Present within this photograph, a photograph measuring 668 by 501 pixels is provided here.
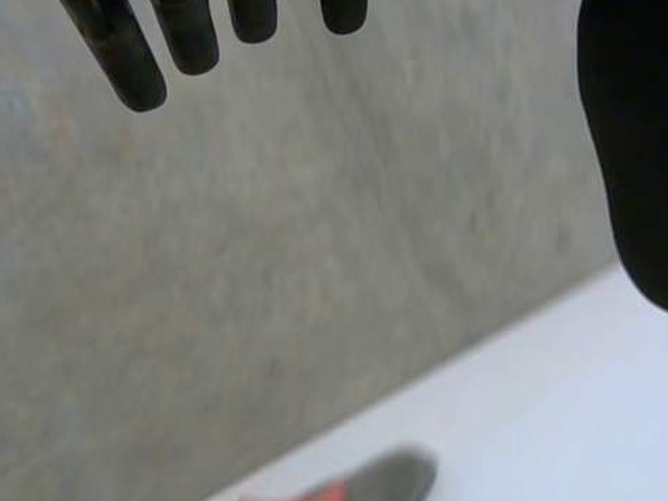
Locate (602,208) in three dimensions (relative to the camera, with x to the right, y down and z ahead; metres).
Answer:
(0.378, -0.058, 0.759)

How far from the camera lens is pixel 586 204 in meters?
0.75

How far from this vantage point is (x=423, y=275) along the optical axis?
2.303 ft

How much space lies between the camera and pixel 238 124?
0.64 metres

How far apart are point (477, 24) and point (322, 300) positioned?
411mm

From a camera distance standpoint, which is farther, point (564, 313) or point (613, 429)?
point (564, 313)

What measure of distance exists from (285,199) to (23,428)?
0.37 m

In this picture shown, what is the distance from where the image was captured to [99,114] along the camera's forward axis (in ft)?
1.99

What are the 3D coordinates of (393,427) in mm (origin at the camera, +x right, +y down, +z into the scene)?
(66, 194, 615)

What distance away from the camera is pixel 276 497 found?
1.931 ft

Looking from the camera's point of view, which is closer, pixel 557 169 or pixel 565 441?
pixel 565 441

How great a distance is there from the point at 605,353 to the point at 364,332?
27.3cm

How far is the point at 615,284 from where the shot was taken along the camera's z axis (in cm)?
70.2

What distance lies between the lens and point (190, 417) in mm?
644

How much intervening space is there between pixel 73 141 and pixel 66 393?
272 millimetres

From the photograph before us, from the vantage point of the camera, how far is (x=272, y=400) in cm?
66.5

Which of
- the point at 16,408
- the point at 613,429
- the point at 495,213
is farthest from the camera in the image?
the point at 495,213

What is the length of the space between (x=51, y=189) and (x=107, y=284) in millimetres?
118

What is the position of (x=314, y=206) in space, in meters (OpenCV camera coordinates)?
(-0.022, -0.054, 0.665)

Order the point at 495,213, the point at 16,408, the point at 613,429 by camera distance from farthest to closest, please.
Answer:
1. the point at 495,213
2. the point at 16,408
3. the point at 613,429

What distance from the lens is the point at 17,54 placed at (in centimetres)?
58.4

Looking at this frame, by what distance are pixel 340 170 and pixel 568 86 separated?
13.72 inches

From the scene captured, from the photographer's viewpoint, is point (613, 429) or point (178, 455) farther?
point (178, 455)
